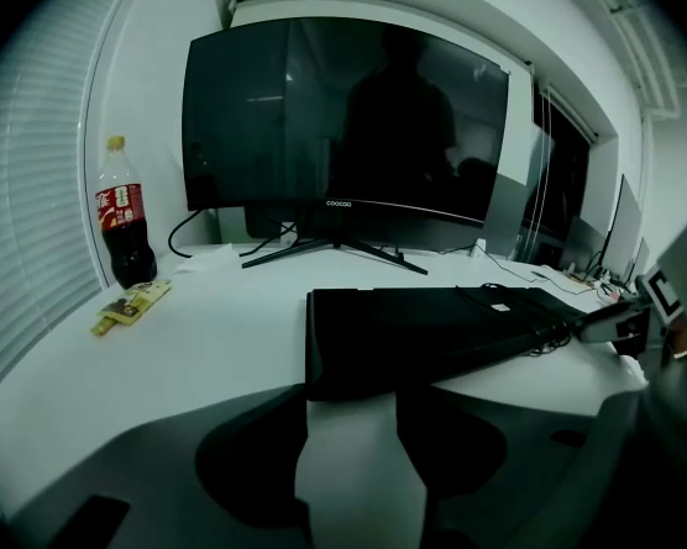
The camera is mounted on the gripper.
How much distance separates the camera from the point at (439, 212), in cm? 33.4 centimetres
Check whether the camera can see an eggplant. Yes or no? no
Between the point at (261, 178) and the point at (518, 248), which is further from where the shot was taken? the point at (518, 248)
